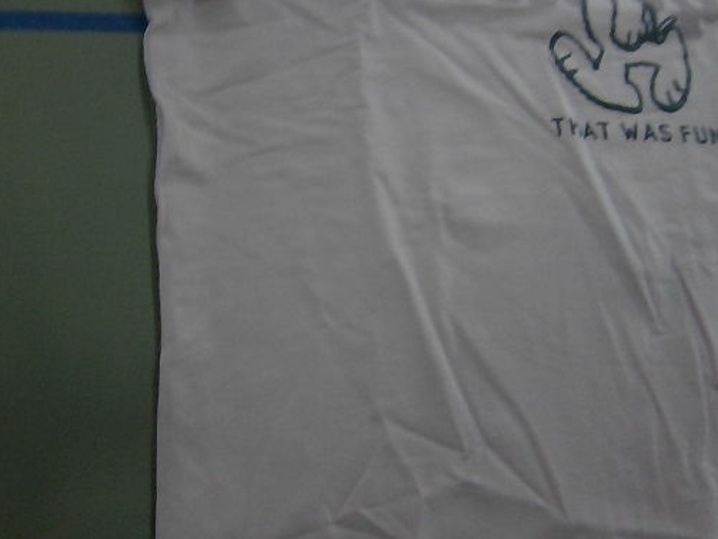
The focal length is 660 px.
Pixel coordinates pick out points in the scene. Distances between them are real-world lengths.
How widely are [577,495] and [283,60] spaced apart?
236 millimetres

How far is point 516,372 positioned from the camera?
30.3cm

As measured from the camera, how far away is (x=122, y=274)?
10.57 inches

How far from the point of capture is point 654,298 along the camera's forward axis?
333mm

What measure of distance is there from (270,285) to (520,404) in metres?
0.122

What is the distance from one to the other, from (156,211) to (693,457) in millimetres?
266

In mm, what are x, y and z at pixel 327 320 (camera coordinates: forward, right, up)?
(287, -14, -22)

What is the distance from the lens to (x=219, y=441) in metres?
0.264

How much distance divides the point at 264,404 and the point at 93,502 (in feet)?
0.241

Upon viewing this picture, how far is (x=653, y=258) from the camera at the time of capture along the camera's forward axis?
13.30 inches

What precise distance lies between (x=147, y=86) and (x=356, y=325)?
142 mm

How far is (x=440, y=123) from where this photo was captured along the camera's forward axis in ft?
1.057

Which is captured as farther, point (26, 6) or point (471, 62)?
point (471, 62)

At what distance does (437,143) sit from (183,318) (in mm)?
145

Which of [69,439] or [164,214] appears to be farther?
[164,214]

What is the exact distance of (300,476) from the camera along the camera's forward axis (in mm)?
270

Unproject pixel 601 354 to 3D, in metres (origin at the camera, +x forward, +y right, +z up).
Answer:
(0.316, 0.112, -0.039)

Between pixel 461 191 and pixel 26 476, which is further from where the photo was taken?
pixel 461 191

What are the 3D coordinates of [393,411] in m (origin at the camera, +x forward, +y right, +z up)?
(0.285, 0.014, -0.060)

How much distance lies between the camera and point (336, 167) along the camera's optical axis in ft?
0.997

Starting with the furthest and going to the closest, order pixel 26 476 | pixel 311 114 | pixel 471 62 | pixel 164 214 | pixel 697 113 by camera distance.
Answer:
pixel 697 113
pixel 471 62
pixel 311 114
pixel 164 214
pixel 26 476

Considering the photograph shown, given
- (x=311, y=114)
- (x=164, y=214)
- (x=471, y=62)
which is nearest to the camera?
(x=164, y=214)

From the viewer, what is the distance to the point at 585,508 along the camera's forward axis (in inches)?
11.66
